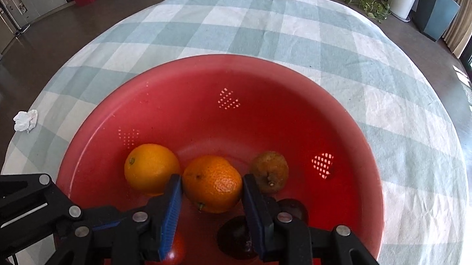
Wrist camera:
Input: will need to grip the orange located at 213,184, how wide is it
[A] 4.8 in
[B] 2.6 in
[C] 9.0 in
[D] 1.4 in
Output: D
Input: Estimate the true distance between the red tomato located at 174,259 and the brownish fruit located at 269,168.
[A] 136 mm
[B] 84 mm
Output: B
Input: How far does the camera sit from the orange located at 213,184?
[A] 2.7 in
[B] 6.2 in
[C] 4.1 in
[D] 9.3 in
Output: C
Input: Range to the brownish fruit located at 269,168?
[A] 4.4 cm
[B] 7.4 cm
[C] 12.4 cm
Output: C
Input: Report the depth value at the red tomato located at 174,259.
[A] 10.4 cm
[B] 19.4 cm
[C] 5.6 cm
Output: A
